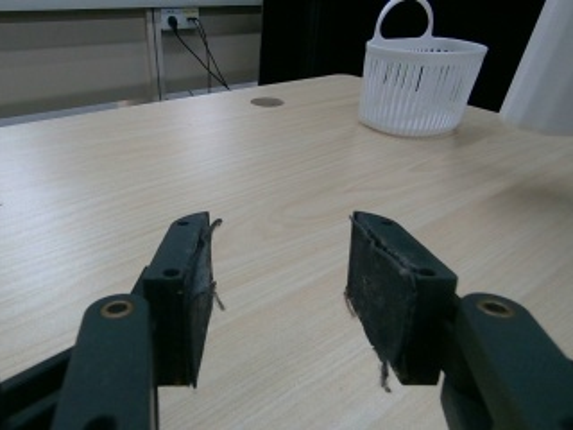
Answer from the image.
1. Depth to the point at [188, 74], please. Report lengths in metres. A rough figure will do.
1.65 metres
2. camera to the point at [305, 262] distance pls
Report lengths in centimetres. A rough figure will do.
25 centimetres
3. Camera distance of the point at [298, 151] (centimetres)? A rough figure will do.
41 centimetres
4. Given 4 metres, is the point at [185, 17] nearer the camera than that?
yes
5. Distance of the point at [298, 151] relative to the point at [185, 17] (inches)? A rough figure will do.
54 inches
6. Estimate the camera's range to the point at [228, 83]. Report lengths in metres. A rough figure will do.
1.77 metres
